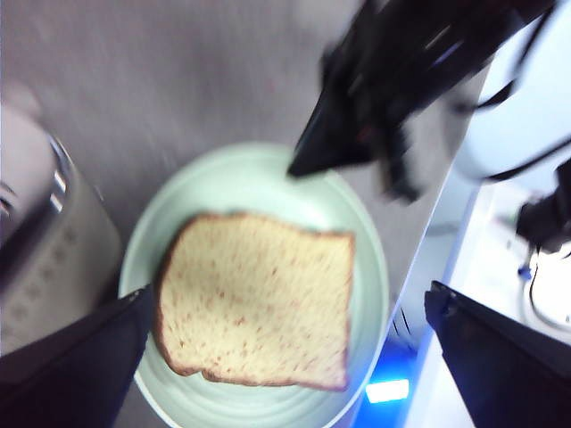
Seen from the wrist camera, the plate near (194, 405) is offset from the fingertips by 1.3 cm to the left.
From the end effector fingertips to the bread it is 15.4 cm.
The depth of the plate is 5.3 cm.
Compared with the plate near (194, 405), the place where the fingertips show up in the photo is higher.
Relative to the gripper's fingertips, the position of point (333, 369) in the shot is lower.
